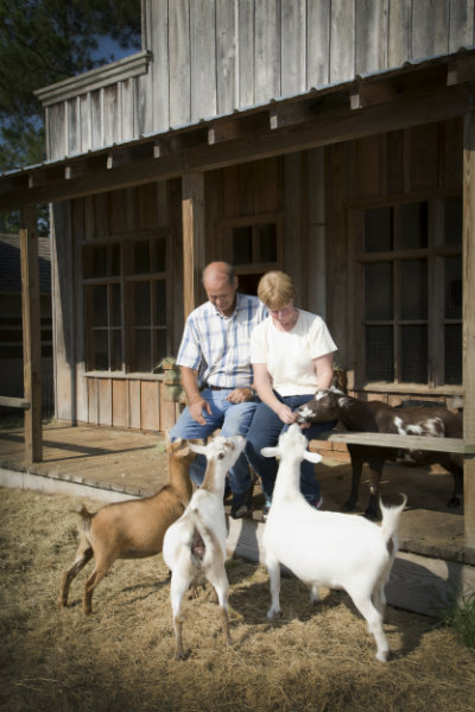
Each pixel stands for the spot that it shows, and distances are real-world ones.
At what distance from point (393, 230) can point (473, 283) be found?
257cm

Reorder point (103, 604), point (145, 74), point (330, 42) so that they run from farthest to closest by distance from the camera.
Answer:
point (145, 74)
point (330, 42)
point (103, 604)

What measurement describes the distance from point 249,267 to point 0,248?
38.1 ft

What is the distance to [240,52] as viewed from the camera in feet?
23.4

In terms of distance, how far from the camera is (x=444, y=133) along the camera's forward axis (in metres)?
5.68

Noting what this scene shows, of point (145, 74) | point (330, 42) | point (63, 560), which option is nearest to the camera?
point (63, 560)

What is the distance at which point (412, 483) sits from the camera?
5391 millimetres

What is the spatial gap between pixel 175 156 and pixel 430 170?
238cm

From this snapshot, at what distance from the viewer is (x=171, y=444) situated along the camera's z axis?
13.9 ft

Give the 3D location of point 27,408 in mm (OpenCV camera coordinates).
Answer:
(-2193, 553, 6559)

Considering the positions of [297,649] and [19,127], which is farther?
[19,127]

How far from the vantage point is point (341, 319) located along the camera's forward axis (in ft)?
21.0

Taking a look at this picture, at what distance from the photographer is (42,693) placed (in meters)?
2.98

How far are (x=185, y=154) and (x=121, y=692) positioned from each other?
3829 mm

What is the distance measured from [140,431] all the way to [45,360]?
8126 millimetres

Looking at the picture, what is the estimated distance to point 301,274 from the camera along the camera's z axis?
21.7 ft

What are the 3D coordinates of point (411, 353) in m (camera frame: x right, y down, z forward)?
(1.68, -0.03, 6.06)

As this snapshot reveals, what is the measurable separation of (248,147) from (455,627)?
3466 mm

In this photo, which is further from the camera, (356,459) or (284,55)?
(284,55)

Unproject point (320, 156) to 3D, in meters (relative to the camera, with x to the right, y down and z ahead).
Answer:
(0.85, -2.06, 6.46)

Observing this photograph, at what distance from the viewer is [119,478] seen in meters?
5.71

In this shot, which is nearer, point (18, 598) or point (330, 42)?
point (18, 598)

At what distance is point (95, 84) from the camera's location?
8.56 meters
